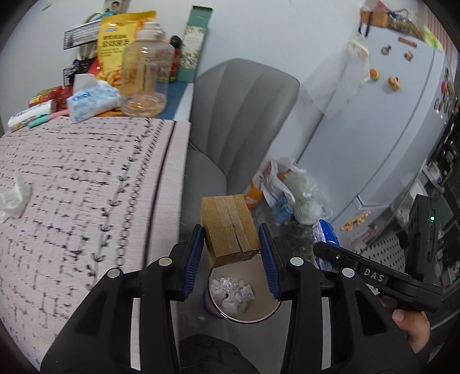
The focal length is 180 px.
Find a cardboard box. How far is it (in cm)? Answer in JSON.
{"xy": [229, 232], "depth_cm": 11.7}
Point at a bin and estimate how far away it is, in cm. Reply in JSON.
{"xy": [267, 309], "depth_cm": 45.8}
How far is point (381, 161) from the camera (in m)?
0.539
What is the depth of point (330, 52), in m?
0.617
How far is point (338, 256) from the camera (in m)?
0.149
